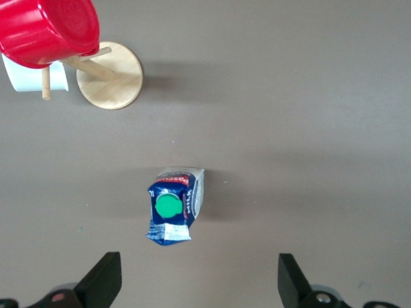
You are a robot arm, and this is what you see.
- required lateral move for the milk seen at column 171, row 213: left
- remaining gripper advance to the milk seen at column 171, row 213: 193 mm
